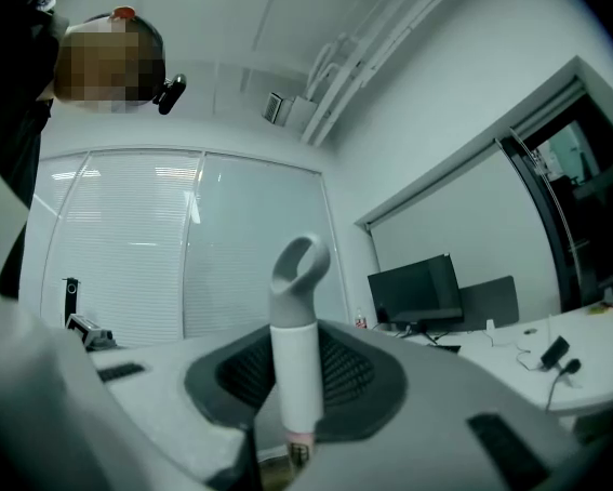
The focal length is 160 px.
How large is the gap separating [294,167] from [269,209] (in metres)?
0.58

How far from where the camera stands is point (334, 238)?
1.42 meters

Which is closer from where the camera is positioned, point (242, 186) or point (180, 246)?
point (180, 246)

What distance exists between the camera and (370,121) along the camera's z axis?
52.24 inches

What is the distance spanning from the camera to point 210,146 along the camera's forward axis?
1180mm

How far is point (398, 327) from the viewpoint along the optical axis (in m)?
1.03

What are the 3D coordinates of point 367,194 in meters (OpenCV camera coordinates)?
(0.557, -0.471, 1.414)

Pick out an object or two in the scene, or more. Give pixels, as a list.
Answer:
- white broom handle [297, 344]

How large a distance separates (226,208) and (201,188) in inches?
10.04

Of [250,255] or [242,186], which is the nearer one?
[250,255]

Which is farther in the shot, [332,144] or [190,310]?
[332,144]

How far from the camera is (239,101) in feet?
5.05

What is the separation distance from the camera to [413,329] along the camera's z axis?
913mm

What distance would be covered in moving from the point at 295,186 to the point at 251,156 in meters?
0.49

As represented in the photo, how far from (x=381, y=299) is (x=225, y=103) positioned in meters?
2.57

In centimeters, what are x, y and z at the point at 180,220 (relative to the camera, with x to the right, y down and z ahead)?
(-84.2, -16.7, 91.8)

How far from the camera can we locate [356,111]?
4.898 feet

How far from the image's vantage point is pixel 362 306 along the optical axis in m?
1.29
